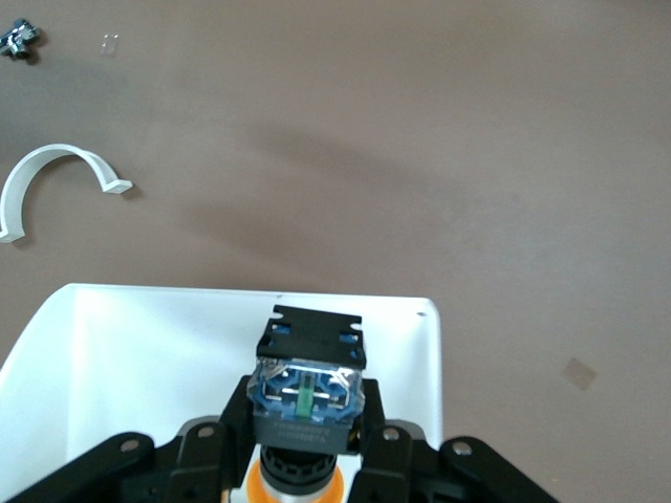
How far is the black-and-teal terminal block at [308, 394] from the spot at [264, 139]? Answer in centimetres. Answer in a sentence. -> The actual distance between the black-and-teal terminal block at [308, 394] and the spot at [264, 139] is close to 41.5 cm.
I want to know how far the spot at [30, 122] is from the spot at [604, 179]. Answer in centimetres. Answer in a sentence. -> The distance from the spot at [30, 122] to the spot at [604, 179] is 72.4 cm.
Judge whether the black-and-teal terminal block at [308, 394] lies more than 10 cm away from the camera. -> Yes
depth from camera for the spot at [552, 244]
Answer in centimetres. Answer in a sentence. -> The spot at [552, 244] appears at a camera distance of 43.7 cm.
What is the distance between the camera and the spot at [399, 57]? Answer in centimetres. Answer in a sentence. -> From the lens, the spot at [399, 57] is about 47.2 cm away.
